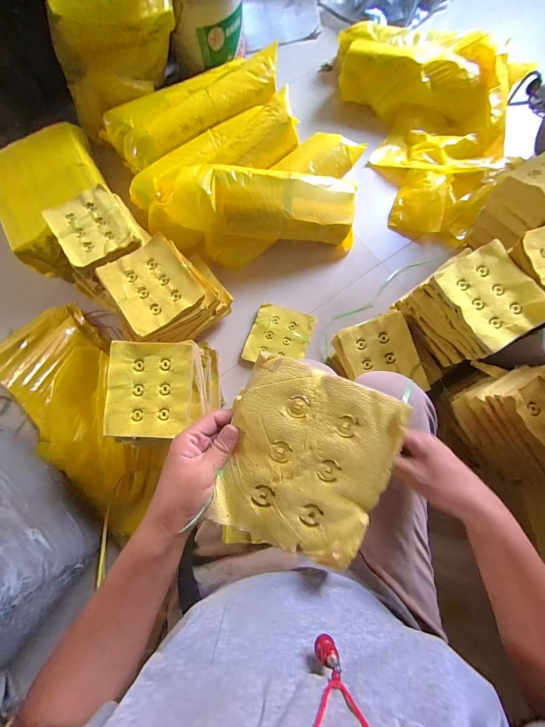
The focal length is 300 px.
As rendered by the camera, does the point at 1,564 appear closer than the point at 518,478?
Yes

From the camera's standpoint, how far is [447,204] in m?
0.91

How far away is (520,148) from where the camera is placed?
103.2 centimetres

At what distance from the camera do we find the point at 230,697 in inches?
7.42

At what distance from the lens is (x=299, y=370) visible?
1.011 ft

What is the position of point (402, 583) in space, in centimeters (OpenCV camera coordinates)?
(17.0, 28.7, 38.7)

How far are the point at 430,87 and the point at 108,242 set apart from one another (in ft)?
3.77

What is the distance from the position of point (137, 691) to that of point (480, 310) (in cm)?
74.4

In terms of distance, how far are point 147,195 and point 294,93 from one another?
2.346ft

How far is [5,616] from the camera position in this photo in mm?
482

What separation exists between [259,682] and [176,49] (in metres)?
1.52

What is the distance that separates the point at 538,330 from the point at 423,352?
0.715 ft

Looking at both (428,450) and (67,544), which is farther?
(67,544)

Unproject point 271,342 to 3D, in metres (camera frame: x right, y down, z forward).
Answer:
(-0.002, -0.064, 0.880)

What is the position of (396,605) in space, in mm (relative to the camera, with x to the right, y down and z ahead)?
(152, 296, 362)

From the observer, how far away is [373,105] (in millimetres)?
1083

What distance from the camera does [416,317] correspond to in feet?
2.28

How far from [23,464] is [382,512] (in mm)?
751

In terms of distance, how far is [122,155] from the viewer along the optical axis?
1004 millimetres

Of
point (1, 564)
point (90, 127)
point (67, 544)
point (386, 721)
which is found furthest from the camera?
point (90, 127)

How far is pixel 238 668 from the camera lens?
210 mm

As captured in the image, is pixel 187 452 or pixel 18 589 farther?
pixel 18 589

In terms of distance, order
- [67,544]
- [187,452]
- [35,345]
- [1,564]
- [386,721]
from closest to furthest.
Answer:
[386,721]
[187,452]
[1,564]
[67,544]
[35,345]
